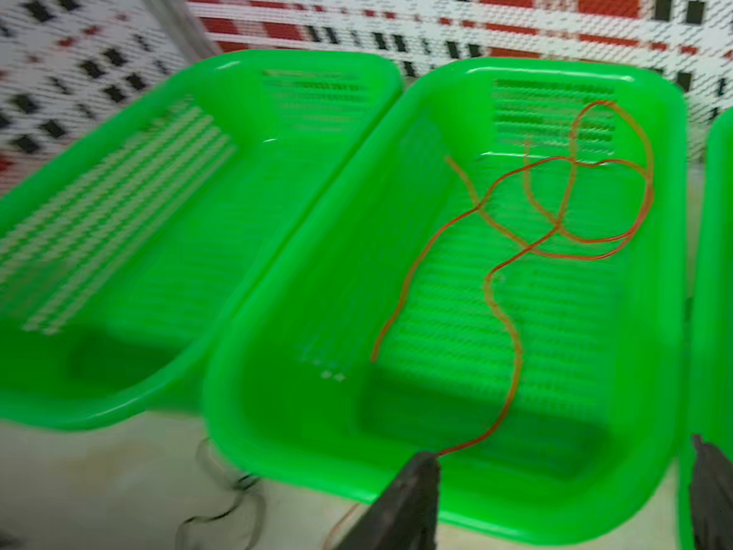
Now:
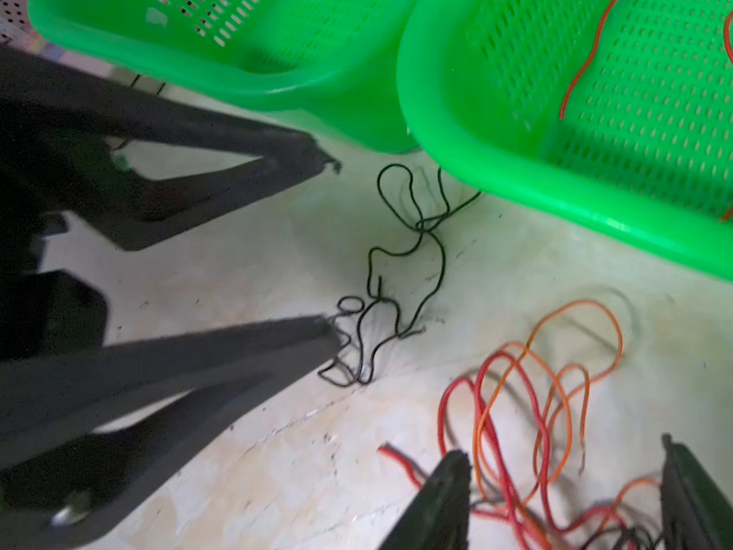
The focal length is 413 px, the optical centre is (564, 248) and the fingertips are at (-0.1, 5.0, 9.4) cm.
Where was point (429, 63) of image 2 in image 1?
[228, 377]
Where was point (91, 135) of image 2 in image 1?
out of view
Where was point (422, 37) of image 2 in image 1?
[223, 363]
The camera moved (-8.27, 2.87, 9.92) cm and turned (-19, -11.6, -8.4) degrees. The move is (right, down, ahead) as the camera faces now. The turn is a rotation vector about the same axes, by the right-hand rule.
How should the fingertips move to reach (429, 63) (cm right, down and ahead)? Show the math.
In image 1: (228, 377)
Lens distortion: small, but non-square pixels can throw off triangulation
Estimated depth ≈ 16.9 cm
Right of the camera ≈ -5.5 cm
Down from the camera ≈ -7.1 cm
Offset = (right, down, depth) − fingertips = (-5.5, -7.1, 16.9) − (-0.1, 5.0, 9.4) = (-5.4, -12.1, 7.5) cm
Between the fingers? no
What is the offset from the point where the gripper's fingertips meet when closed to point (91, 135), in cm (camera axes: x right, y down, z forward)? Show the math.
In image 1: out of view, so can't triangulate
Estimated depth ≈ 12.1 cm
Right of the camera ≈ -13.9 cm
Down from the camera ≈ -3.1 cm
Offset = (right, down, depth) − fingertips = (-13.9, -3.1, 12.1) − (-0.1, 5.0, 9.4) = (-13.8, -8.1, 2.7) cm
Between the fingers? no
